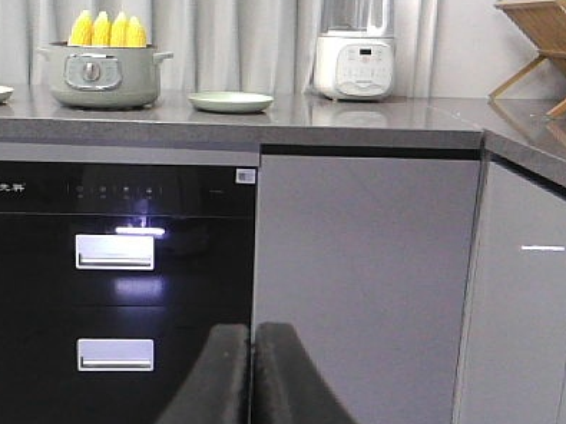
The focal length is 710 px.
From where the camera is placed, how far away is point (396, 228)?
1509 mm

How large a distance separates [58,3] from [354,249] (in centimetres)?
109.7

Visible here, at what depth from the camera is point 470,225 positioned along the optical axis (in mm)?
1520

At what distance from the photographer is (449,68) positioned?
6.747 ft

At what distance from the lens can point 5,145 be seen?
1.396 meters

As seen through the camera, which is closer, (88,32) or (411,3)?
(88,32)

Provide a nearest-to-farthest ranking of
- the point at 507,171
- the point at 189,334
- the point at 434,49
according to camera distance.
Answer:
the point at 507,171, the point at 189,334, the point at 434,49

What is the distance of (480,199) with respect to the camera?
4.886 feet

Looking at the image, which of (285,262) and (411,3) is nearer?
(285,262)

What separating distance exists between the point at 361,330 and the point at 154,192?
54.6 centimetres

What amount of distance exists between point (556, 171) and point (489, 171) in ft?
0.922

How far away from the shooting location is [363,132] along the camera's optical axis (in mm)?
1441

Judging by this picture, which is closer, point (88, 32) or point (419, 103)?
point (88, 32)

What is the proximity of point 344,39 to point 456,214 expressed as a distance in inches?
22.95

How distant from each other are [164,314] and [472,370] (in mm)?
670

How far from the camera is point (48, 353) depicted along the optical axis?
1.534 m

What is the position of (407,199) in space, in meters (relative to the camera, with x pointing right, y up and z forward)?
(0.260, 0.026, 1.493)

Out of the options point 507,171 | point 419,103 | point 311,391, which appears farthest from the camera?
point 419,103

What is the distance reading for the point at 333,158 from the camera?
1.455 meters

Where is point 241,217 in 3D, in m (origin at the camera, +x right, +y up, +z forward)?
(-0.088, -0.011, 1.482)

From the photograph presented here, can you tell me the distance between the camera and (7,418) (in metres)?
1.572

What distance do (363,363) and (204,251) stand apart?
0.441 meters

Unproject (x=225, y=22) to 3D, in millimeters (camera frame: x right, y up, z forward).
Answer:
(-160, 528, 1954)
